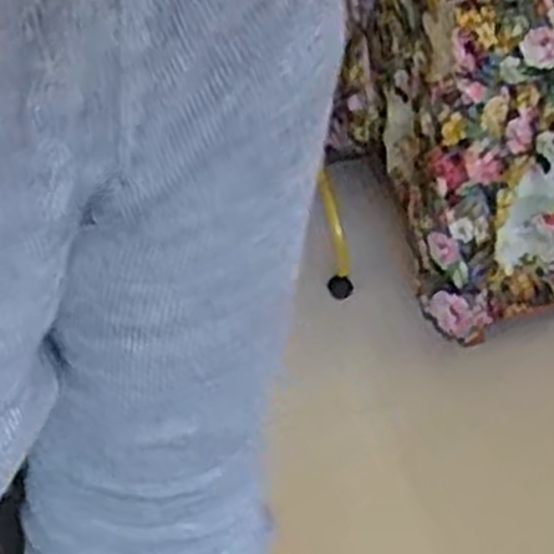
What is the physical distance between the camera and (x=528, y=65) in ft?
4.471

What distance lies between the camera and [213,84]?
0.704 feet

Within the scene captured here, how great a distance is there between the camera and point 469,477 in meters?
2.071

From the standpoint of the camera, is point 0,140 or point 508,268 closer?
point 0,140

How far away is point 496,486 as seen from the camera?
2.023 meters

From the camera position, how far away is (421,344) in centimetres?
217.5

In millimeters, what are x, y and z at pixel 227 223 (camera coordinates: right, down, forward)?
(-12, -13, 246)

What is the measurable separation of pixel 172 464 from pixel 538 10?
1.211 meters

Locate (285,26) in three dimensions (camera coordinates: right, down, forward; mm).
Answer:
(2, -57, 222)

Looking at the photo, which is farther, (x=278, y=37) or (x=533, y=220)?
(x=533, y=220)

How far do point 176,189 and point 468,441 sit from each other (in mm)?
1944

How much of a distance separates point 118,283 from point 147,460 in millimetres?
71

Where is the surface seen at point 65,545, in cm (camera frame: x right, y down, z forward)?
(-7.6, 9.6, 34.3)

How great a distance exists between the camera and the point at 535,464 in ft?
6.359

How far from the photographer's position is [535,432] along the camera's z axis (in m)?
1.936

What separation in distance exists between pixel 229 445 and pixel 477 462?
1841mm

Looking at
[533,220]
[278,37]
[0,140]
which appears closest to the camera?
[0,140]

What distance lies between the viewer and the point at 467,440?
2.081 meters

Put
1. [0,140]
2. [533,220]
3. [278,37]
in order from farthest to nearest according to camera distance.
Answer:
1. [533,220]
2. [278,37]
3. [0,140]

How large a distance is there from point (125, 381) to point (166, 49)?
0.336ft

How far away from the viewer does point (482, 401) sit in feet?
6.715

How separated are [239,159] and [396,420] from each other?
2.027 meters
